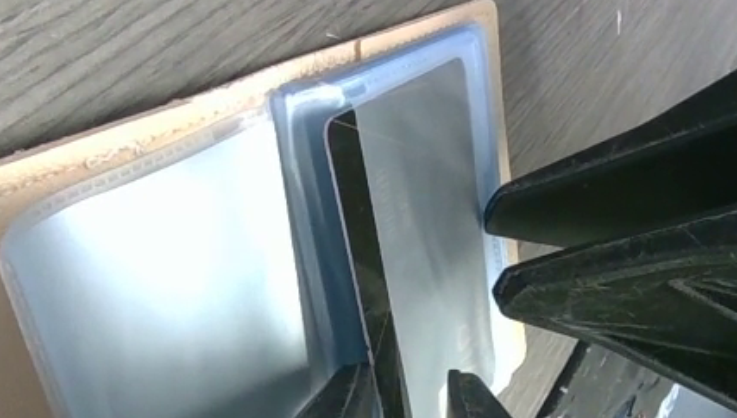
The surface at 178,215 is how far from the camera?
11.6 cm
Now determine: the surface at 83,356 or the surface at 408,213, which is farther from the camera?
The surface at 408,213
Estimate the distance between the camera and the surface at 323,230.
13.9 cm
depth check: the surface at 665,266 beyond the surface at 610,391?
No
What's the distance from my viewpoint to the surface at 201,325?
11.9 cm
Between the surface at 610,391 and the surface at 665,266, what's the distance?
18.0 cm
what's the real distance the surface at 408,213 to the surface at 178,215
5.6 cm
